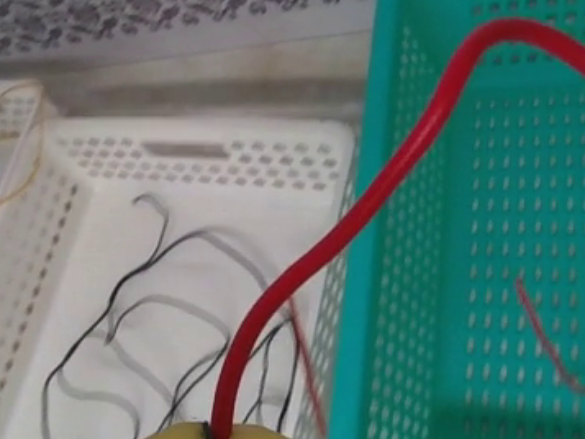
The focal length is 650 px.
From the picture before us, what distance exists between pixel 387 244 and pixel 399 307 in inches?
1.35

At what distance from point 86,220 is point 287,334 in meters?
0.20

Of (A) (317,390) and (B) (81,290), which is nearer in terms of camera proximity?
(A) (317,390)

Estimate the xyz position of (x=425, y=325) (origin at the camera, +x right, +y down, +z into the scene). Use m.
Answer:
(0.074, 0.060, 0.377)

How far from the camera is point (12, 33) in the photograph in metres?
0.57

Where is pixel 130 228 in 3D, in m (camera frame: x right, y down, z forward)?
(-0.129, 0.007, 0.502)

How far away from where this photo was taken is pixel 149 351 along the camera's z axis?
45.1 cm

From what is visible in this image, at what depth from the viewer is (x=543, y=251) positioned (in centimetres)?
40.2

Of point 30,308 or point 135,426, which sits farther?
point 30,308

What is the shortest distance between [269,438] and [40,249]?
1.450 ft

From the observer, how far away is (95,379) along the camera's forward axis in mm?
455

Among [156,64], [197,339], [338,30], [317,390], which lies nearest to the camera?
[317,390]

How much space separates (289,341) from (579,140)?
223 millimetres

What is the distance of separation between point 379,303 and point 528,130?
18.7 cm

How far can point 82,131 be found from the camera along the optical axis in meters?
0.46

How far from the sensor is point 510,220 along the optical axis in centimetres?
41.6

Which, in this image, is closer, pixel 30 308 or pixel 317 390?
pixel 317 390

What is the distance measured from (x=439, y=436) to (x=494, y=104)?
0.22 metres

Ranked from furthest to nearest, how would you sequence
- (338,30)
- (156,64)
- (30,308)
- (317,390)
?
1. (156,64)
2. (338,30)
3. (30,308)
4. (317,390)

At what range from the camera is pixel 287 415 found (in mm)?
402

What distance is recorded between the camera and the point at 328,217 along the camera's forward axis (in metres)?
0.45

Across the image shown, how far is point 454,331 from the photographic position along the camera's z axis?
39.2cm

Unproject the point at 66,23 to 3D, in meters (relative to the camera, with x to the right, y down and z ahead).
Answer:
(-0.199, -0.173, 0.548)
